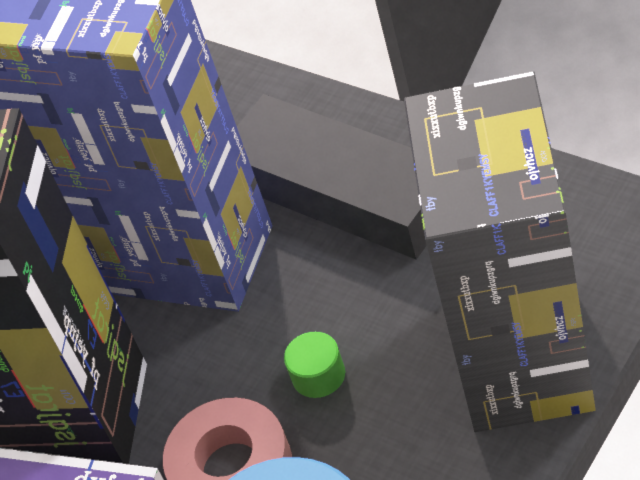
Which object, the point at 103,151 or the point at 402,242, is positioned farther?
the point at 402,242

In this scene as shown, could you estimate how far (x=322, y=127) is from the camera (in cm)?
104.1

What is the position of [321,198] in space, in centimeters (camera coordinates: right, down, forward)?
(0.1, -2.4, 101.5)

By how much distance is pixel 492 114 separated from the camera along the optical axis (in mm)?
834

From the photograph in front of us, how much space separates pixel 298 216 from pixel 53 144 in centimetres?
17.8

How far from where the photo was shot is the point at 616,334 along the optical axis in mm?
945

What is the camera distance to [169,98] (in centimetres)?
88.7

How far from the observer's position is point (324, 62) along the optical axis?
6.774 feet

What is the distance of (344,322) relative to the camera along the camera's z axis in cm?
98.7

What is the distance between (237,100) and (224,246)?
0.166 meters

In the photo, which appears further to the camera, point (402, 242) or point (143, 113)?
point (402, 242)

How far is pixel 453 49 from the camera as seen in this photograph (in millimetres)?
1943

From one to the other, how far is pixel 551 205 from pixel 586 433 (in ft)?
0.557

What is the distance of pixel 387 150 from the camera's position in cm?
101.9

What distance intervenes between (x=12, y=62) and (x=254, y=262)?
212 millimetres

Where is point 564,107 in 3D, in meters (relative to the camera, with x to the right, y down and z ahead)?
(0.273, -0.148, 1.944)

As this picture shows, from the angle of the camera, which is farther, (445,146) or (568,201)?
(568,201)
